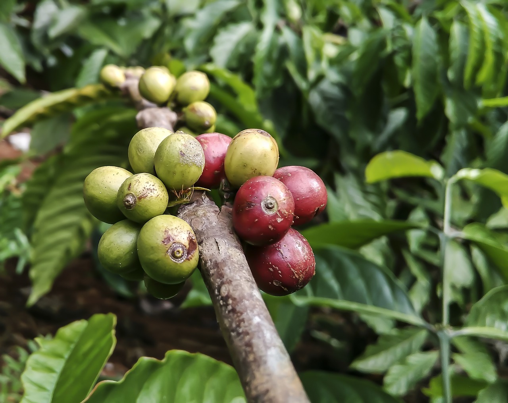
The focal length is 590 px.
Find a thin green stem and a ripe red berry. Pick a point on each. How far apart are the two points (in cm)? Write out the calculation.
Thin green stem: pixel (443, 251), depth ≈ 22.0 cm
Ripe red berry: pixel (282, 264), depth ≈ 12.4 cm
Gap across the image ≈ 6.5 cm
Depth gap = 22.0 - 12.4 = 9.6 cm
Total distance = √(gap across the image² + depth gap²) = √(6.5² + 9.6²) = 11.6 cm
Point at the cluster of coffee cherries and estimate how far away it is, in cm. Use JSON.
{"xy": [273, 211], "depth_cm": 11.8}
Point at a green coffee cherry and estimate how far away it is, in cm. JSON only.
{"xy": [168, 249], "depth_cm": 11.5}
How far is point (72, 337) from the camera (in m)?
0.203
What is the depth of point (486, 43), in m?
0.248
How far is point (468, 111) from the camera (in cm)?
27.8
